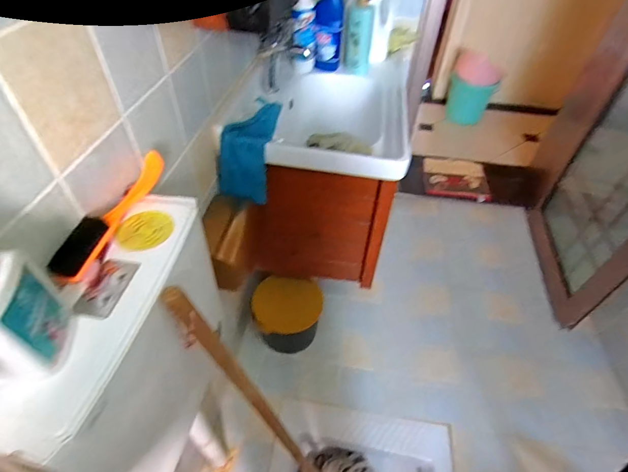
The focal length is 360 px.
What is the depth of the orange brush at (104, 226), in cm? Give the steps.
Edge pixels: (158, 151), (57, 281)
Real size parallel to the image plane: about 23.1 cm
Size in the image = sqrt((158 - 57)^2 + (281 - 151)^2) = 165 px
Distance from the camera = focal length * real size / size in the image = 360 * 23.1 / 165 = 50.4 cm
